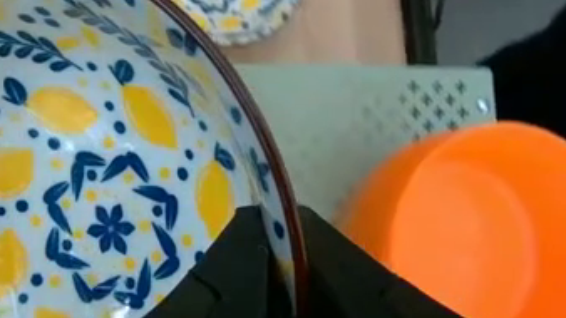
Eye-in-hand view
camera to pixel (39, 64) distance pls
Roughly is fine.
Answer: ~129 mm.
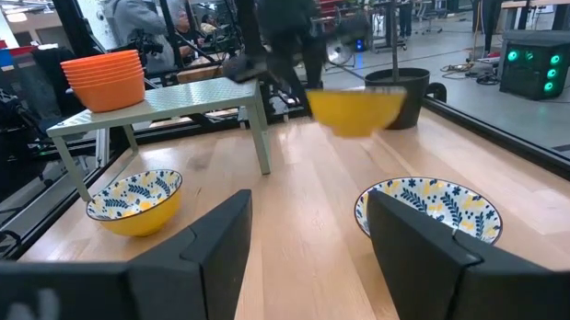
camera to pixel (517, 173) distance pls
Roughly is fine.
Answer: ~438 mm.
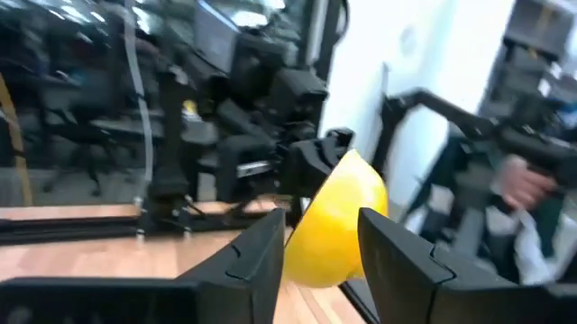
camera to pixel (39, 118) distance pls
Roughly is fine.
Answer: ~2317 mm.
